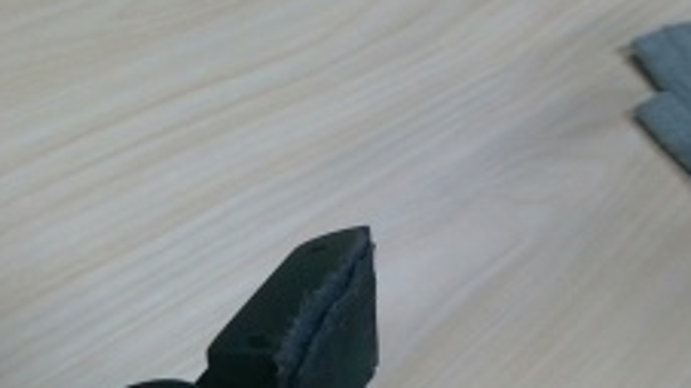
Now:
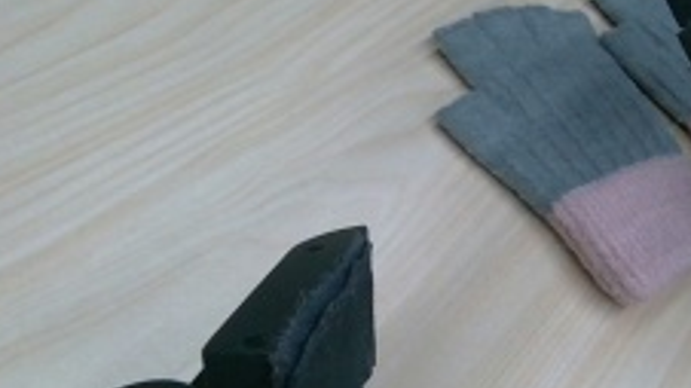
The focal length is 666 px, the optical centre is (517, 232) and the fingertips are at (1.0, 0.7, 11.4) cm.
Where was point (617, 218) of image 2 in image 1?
out of view
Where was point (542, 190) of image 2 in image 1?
out of view
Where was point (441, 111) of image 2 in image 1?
[638, 107]
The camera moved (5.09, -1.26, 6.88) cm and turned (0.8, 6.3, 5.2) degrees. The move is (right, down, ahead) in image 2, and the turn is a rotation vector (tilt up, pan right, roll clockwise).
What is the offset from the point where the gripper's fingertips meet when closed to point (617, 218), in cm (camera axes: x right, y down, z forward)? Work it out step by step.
Match in image 1: out of view, so can't triangulate
Depth ≈ 26.5 cm
Right of the camera = (x − centre x) × depth / focal length = (617 − 517) × 26.5 / 666 = 4.0 cm
Down from the camera = (y − centre y) × depth / focal length = (218 − 232) × 26.5 / 666 = -0.6 cm
From the fingertips = (right, down, depth) − fingertips = (4.0, -0.6, 26.5) − (1.0, 0.7, 11.4) = (3.0, -1.3, 15.1) cm
Between the fingers? no
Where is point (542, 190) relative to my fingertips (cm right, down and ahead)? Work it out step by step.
Match in image 1: out of view, so can't triangulate
Depth ≈ 26.7 cm
Right of the camera = (x − centre x) × depth / focal length = (542 − 517) × 26.7 / 666 = 1.0 cm
Down from the camera = (y − centre y) × depth / focal length = (190 − 232) × 26.7 / 666 = -1.7 cm
From the fingertips = (right, down, depth) − fingertips = (1.0, -1.7, 26.7) − (1.0, 0.7, 11.4) = (0.0, -2.4, 15.3) cm
Between the fingers? no
